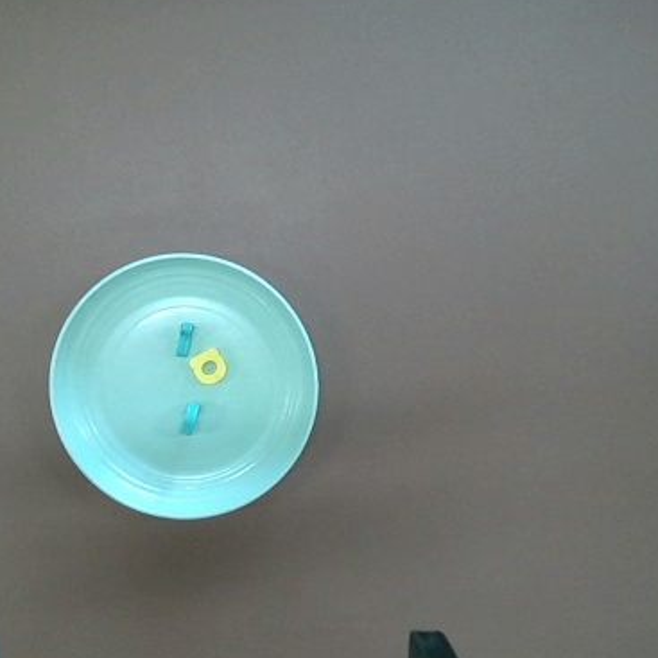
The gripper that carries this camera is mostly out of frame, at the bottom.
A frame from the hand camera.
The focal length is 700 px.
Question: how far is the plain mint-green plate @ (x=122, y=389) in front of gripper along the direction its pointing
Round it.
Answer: 0.37m in the pointing direction.

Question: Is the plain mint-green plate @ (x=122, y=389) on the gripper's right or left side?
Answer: Left, as far as I can tell.

